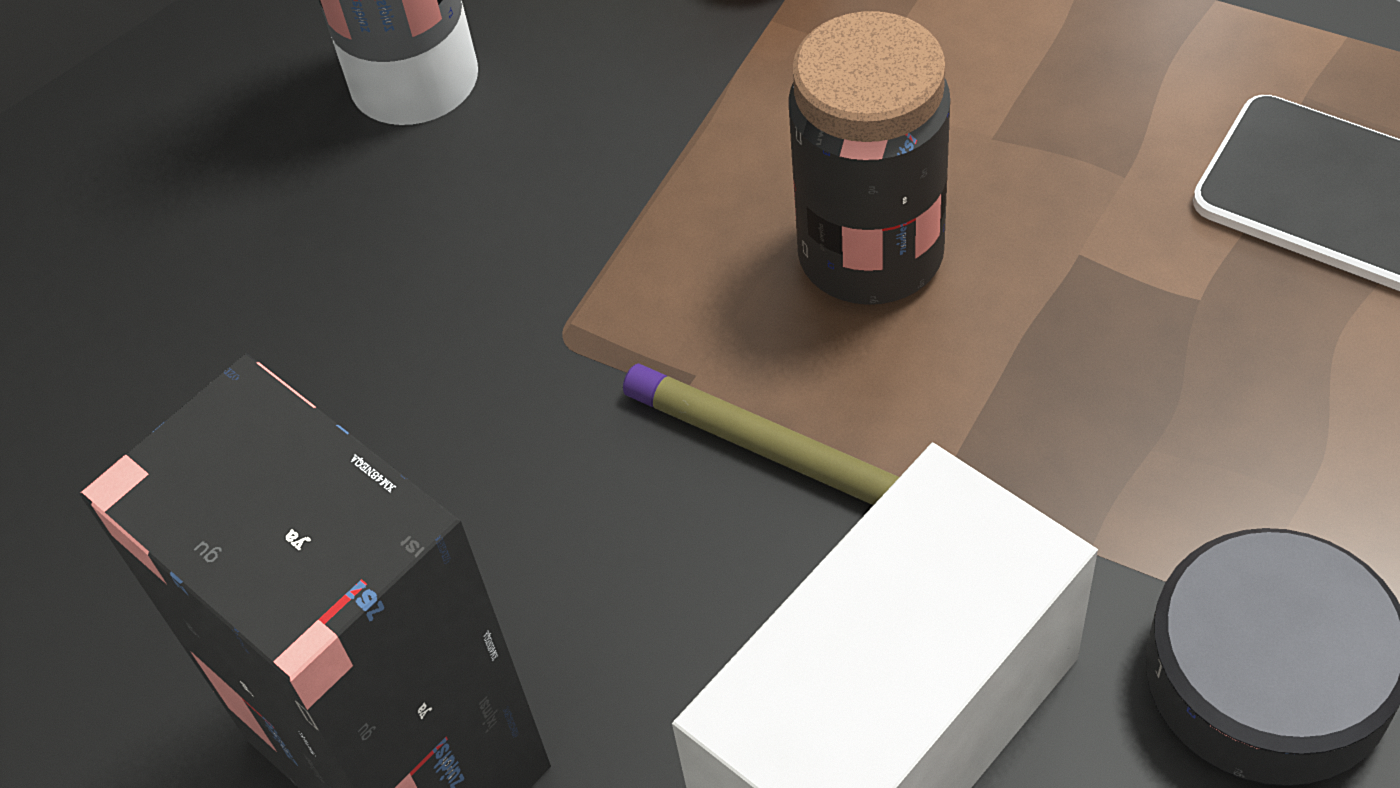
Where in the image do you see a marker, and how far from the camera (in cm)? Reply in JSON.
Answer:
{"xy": [758, 434], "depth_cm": 71.8}

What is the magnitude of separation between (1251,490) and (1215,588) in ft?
0.244

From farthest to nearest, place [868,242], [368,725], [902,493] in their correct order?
[868,242] > [902,493] > [368,725]

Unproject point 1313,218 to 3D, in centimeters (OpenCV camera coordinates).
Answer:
(25.0, -7.2, 76.1)

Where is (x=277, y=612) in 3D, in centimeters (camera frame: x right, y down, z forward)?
(-11.5, 5.9, 50.8)

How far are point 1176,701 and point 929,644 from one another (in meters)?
0.100

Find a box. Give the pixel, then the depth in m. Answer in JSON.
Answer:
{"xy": [319, 594], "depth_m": 0.510}

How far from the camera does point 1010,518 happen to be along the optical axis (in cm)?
61.1

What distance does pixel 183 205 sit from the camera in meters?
0.828

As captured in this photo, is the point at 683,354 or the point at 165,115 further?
the point at 165,115

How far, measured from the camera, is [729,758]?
1.873 ft

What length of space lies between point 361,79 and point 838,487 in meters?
0.293

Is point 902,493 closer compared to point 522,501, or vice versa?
point 902,493

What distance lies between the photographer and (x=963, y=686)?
57.8cm

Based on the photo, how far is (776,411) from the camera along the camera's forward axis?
2.424 ft

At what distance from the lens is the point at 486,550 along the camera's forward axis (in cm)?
71.4

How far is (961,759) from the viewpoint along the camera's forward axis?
60.9cm

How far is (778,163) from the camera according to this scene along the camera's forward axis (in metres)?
0.812

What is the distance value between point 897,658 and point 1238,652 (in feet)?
0.411
